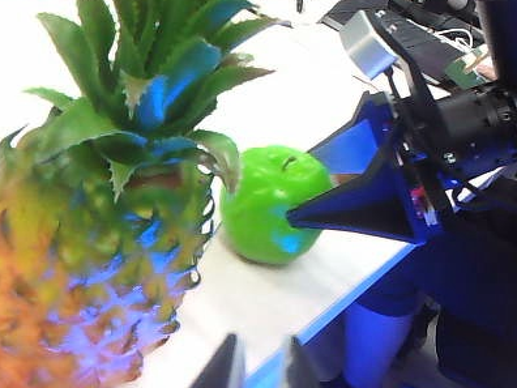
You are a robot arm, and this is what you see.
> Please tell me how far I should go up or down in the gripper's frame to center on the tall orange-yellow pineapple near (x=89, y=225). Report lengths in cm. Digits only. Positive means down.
6
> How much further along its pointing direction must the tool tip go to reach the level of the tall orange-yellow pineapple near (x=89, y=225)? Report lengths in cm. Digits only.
10
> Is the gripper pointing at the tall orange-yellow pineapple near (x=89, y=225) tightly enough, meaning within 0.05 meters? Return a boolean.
False
